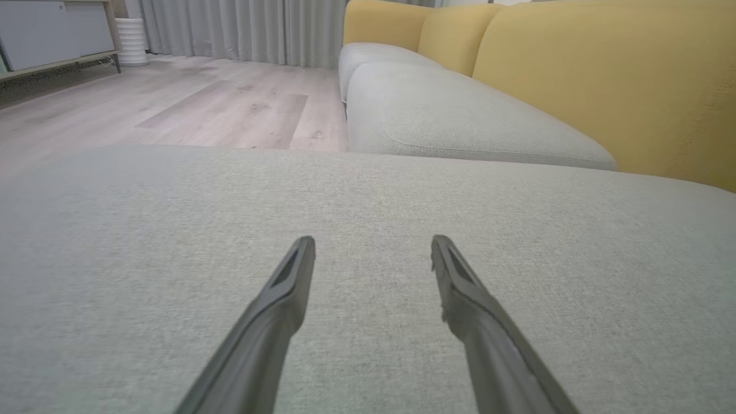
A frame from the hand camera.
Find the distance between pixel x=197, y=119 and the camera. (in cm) 154.1 centimetres
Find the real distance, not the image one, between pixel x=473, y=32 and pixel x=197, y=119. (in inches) 57.9 inches
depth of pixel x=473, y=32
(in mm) 1527 millimetres
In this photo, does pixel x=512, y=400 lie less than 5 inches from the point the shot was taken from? yes
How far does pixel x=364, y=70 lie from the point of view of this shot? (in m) 1.289 metres
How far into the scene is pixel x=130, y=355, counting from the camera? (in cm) 13.8 centimetres
